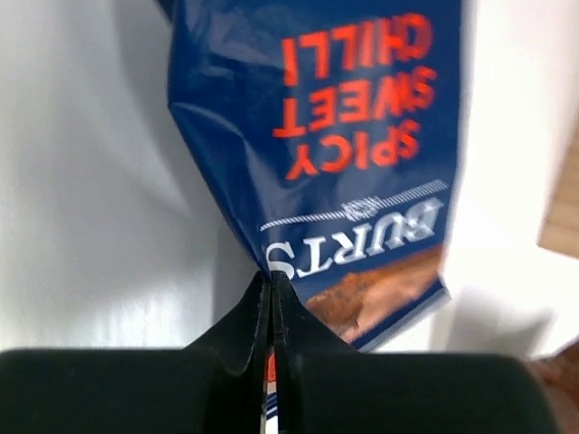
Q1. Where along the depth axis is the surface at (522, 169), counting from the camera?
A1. 263mm

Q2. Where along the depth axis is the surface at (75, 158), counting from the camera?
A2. 123mm

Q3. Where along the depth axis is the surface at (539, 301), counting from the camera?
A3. 332mm

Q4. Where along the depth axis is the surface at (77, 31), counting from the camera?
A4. 115mm

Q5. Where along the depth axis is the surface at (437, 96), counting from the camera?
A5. 147mm

